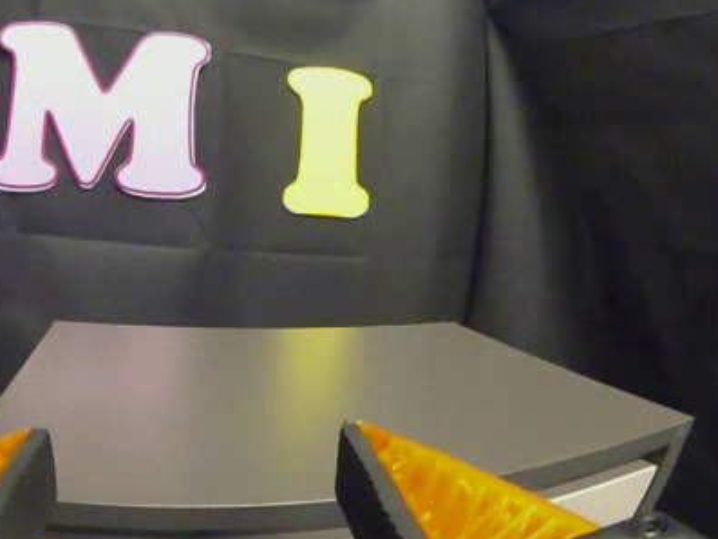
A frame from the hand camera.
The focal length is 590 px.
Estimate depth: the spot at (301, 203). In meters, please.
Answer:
0.329 meters.
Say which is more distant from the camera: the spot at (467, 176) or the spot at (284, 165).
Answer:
The spot at (467, 176).
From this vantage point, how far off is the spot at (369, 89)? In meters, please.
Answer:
0.344 meters.
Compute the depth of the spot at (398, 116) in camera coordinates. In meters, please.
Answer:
0.352 meters.
